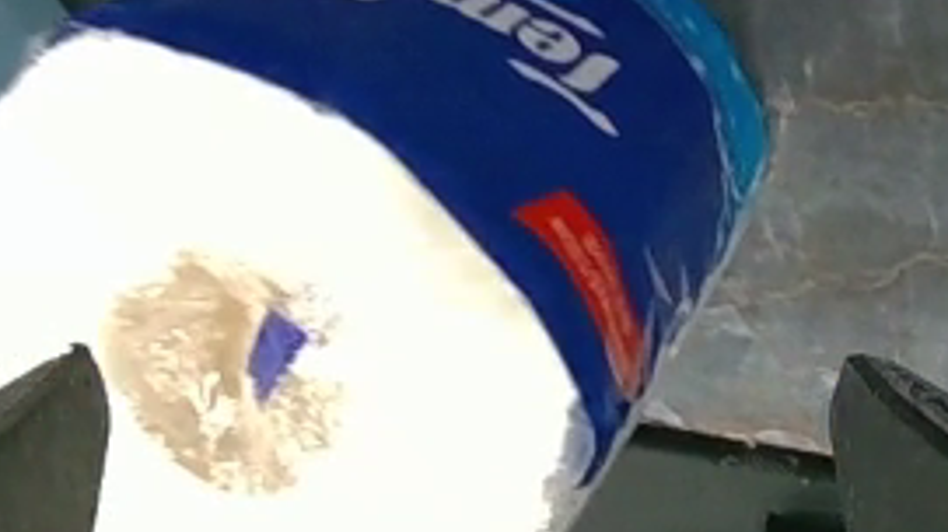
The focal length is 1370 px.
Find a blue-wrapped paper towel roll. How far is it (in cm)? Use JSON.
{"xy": [376, 194], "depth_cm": 17.2}
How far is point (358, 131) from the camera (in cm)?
17.2
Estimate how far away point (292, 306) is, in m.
0.183
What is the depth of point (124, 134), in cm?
18.5
